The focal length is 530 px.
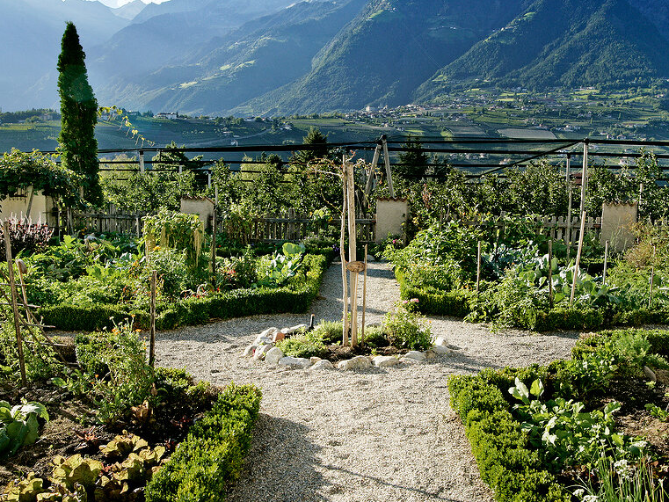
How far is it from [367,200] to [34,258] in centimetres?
622

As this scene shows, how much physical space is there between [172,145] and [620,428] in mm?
14977

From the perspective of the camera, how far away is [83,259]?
8.38 m

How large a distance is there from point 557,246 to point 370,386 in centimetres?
653

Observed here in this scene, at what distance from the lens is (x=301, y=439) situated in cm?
389

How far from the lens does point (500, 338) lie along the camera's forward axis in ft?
20.1

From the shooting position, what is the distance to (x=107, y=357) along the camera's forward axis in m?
3.78

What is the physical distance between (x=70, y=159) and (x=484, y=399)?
12.2 m

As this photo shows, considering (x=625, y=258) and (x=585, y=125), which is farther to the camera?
(x=585, y=125)

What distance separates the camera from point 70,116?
1301 cm

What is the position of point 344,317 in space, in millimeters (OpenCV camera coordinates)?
(103, 674, 5418)

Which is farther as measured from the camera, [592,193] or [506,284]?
[592,193]

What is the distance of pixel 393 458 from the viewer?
360 centimetres

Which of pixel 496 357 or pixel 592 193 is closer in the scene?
pixel 496 357

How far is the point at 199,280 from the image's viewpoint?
7599mm

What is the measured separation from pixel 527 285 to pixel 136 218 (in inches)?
332

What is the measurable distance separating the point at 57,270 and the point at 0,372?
4.03 metres

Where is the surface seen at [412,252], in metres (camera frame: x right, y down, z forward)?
(1.37, 0.02, 9.24)

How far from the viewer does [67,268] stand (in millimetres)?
8050

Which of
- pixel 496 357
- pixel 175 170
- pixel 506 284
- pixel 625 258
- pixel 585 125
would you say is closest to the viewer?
pixel 496 357

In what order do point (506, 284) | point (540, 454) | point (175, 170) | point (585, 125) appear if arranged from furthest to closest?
1. point (585, 125)
2. point (175, 170)
3. point (506, 284)
4. point (540, 454)

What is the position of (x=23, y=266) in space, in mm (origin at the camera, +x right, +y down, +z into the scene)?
(-2511, 123, 4366)

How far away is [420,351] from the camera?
550 centimetres
